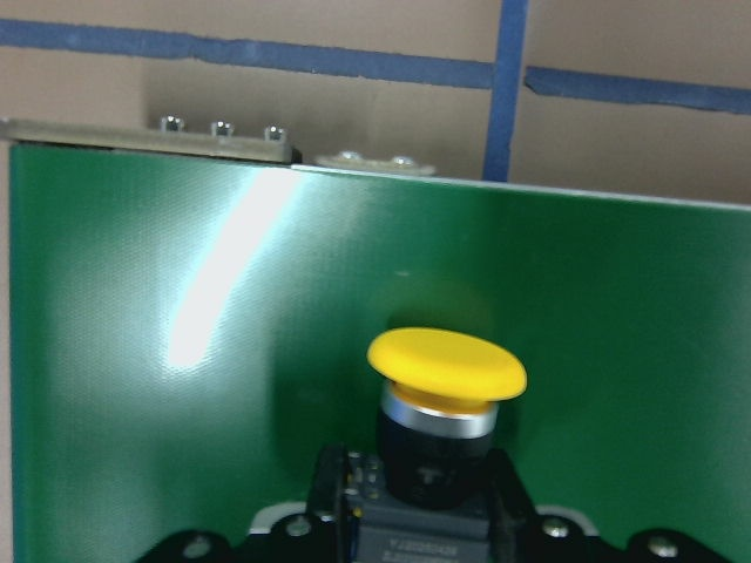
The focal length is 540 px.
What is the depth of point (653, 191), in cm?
21.5
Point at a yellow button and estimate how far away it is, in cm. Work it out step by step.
Position in the image: (460, 366)
Edge pixels: (369, 348), (526, 379)
Apparent size = √((526 − 369)² + (379 − 348)²) = 160 px
True size ≈ 4.2 cm
Depth = focal length × true size ÷ apparent size = 540 × 4.2 ÷ 160 = 14.2 cm
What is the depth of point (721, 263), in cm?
15.1
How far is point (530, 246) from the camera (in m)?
0.151
